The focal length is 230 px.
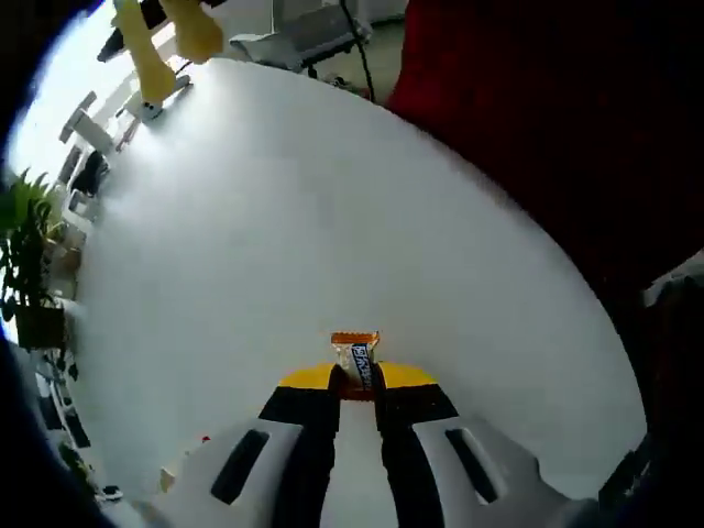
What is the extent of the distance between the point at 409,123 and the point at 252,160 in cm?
15.1

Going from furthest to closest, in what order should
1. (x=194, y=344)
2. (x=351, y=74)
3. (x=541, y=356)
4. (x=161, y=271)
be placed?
(x=351, y=74), (x=161, y=271), (x=194, y=344), (x=541, y=356)

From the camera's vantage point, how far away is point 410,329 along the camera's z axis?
140 millimetres

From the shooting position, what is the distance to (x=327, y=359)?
5.53 inches

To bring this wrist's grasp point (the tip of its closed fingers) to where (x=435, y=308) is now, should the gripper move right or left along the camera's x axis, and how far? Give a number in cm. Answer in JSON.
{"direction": "right", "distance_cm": 5.2}

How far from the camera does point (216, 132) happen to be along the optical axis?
0.21 m

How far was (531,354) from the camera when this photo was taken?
0.12 metres

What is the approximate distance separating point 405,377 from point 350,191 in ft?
0.43

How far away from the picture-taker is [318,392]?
0.08 m

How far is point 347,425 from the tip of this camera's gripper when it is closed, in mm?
60

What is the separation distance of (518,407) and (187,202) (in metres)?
0.35

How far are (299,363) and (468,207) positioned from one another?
0.536 ft

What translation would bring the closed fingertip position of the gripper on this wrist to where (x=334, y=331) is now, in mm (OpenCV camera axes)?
(-13, -5, 20)

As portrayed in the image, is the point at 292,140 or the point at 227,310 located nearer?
the point at 227,310

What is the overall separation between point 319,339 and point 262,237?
0.09 metres

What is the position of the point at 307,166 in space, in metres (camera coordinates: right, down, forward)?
(-0.043, -0.079, 0.178)

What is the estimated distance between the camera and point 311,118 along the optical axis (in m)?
0.20

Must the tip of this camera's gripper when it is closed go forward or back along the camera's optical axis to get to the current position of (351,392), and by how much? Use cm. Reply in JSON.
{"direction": "back", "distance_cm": 1.8}

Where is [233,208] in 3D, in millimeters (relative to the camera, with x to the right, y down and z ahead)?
(-109, -46, 177)

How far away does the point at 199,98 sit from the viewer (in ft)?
0.84

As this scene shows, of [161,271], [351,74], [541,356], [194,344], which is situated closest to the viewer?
[541,356]

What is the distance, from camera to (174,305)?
0.16 m

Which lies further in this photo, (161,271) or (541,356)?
(161,271)

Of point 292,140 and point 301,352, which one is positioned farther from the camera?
point 292,140

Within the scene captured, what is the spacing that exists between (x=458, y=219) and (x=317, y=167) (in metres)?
0.12

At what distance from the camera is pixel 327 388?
84 millimetres

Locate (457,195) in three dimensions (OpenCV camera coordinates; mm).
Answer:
(74, -50, 159)
